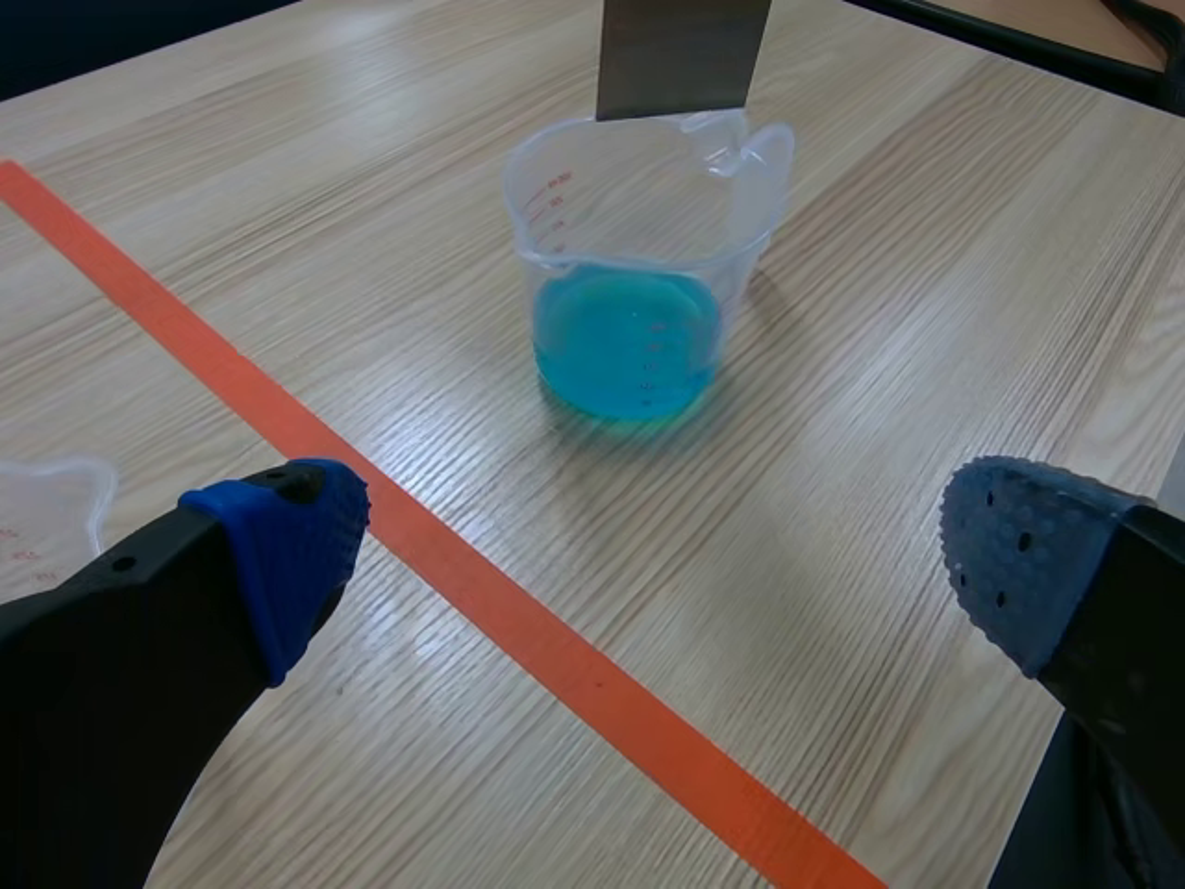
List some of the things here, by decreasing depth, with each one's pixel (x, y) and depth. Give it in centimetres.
- clear plastic measuring cup: [637, 243]; 31.5 cm
- orange tape strip: [737, 808]; 20.7 cm

